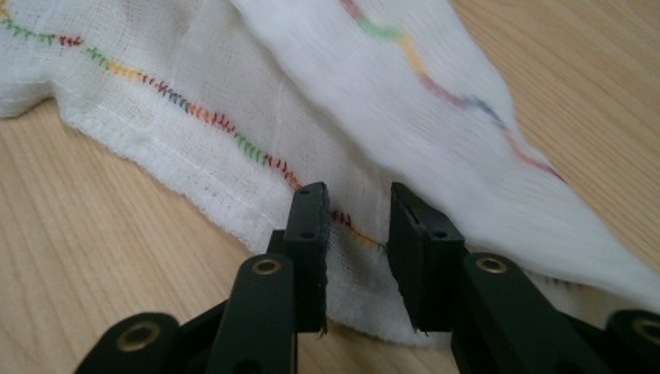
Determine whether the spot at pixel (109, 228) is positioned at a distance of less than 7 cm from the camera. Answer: nope
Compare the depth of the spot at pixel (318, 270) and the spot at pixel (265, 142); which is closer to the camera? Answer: the spot at pixel (318, 270)
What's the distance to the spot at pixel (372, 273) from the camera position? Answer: 9.3 cm
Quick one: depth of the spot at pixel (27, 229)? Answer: 10.6 cm
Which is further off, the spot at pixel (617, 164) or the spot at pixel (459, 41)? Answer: the spot at pixel (617, 164)
